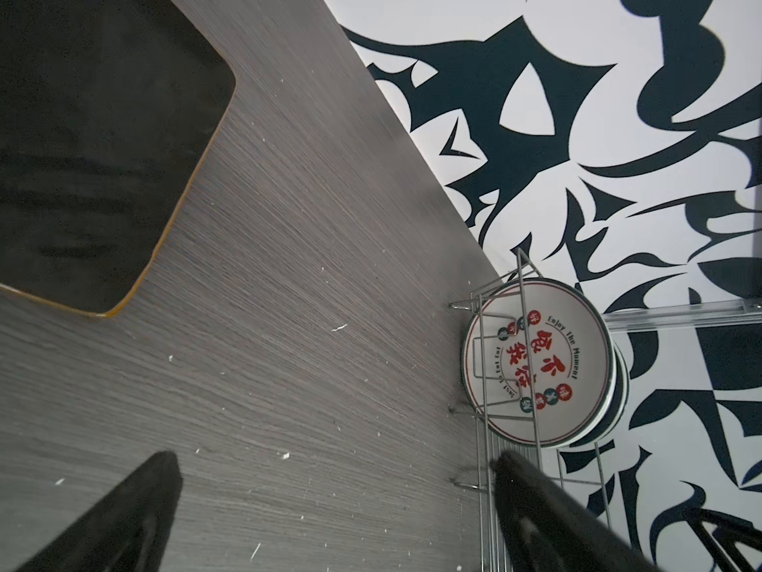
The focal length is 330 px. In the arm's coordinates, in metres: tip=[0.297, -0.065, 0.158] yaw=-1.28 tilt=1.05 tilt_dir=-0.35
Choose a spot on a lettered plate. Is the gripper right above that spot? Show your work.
Lettered plate: pixel (538, 364)
Where the gripper would land: (145, 436)
Error right in the image ~ 0.419 m
Error up in the image ~ 0.053 m
Image right, in the arm's axes = (cos(yaw), sin(yaw)) = (cos(-1.28), sin(-1.28)) = (0.287, -0.958)
Image up, in the arm's axes = (-sin(yaw), cos(yaw)) = (0.958, 0.287)
Move = error right * image right + error up * image up = 0.419 * (0.287, -0.958) + 0.053 * (0.958, 0.287) = (0.171, -0.386) m
Goal = tip + move = (0.297, -0.065) + (0.171, -0.386) = (0.468, -0.451) m
Distance to move = sqrt(0.171**2 + (-0.386)**2) = 0.422 m
Lined up (within 0.02 m)? 0.422 >= 0.02, so no
